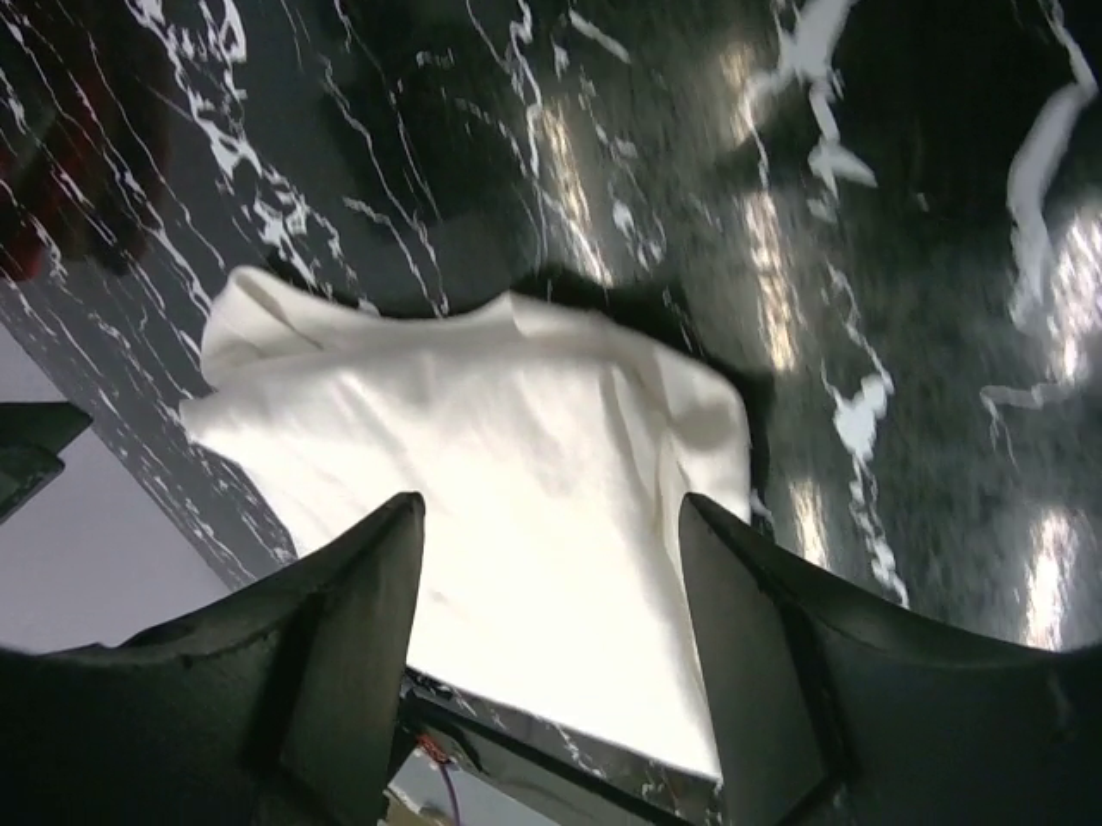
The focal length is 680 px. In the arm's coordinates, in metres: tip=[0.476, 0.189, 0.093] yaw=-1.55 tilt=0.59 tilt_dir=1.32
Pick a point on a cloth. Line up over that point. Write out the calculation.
Cloth: pixel (553, 434)
Spot straight below the gripper: (691, 340)
Error right in the image ≈ -0.028 m
Error up in the image ≈ -0.026 m
Image right, in the arm's axes = (cos(yaw), sin(yaw)) = (cos(-1.55), sin(-1.55)) = (0.021, -1.000)
Image up, in the arm's axes = (-sin(yaw), cos(yaw)) = (1.000, 0.021)
Move = error right * image right + error up * image up = -0.028 * (0.021, -1.000) + (-0.026) * (1.000, 0.021) = (-0.027, 0.027) m
Goal = tip + move = (0.476, 0.189) + (-0.027, 0.027) = (0.449, 0.216) m
Distance to move = sqrt((-0.027)^2 + 0.027^2) = 0.038 m
Lined up before moving (within 0.02 m)? 0.038 >= 0.02, so no
